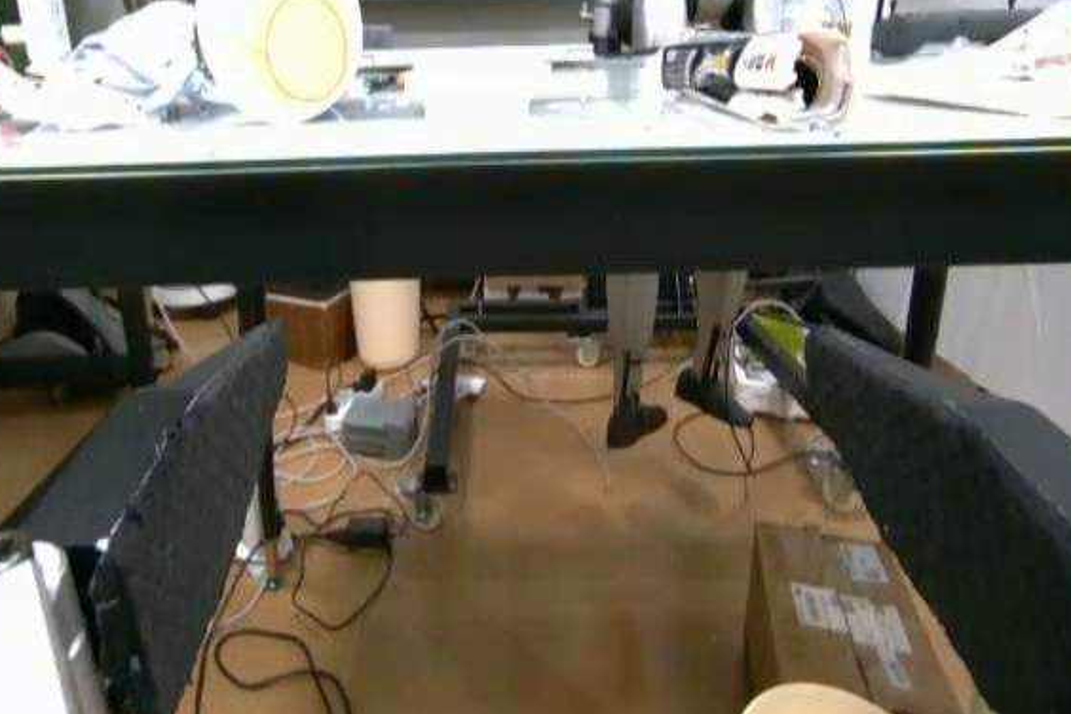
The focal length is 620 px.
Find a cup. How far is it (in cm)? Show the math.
Pixel: (280, 18)
Edges: (194, 18), (361, 18)
Apparent size = 361 - 194 = 167 px
Actual size: about 9.3 cm
Depth = focal length * actual size / apparent size = 620 * 9.3 / 167 = 34.5 cm
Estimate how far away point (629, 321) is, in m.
1.247
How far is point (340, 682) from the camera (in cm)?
107.2
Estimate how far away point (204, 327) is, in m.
2.344
